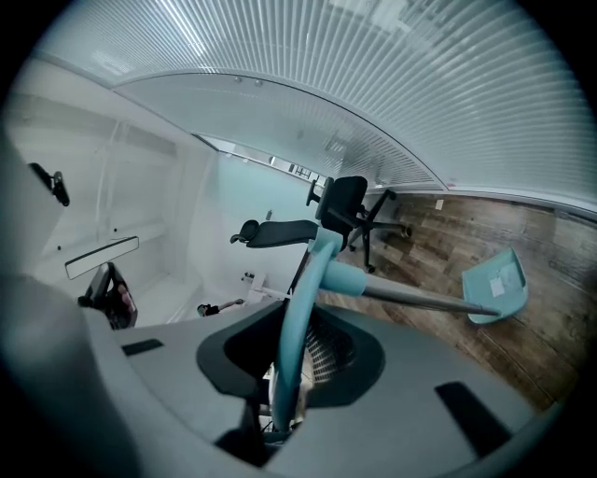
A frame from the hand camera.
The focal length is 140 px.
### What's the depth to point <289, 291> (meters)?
2.87 meters.

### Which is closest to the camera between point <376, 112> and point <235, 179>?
Point <376, 112>.

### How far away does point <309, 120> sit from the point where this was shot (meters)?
0.63 meters.

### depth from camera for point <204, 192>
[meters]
2.36 meters.

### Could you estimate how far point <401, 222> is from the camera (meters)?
0.89 meters.

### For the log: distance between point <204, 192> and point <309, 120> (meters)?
2.54 meters.

